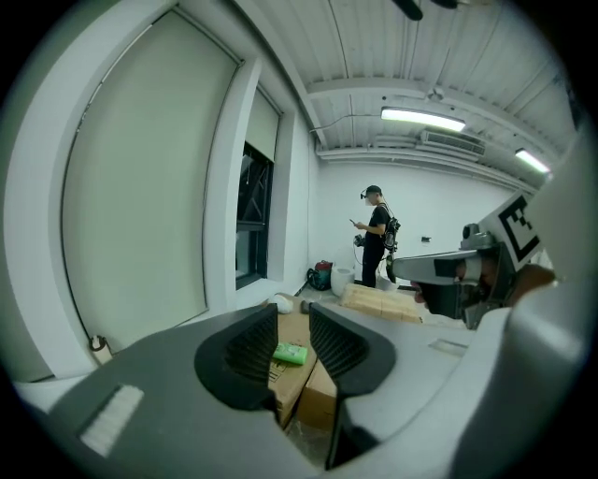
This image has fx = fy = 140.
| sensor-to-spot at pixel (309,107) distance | 149 cm |
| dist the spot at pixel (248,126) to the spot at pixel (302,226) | 145 cm |
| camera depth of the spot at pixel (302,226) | 210 cm |
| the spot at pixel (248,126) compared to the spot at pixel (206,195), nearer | the spot at pixel (206,195) |
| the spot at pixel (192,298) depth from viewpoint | 77 cm |
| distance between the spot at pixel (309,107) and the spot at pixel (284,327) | 242 cm |
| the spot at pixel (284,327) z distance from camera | 72 cm |
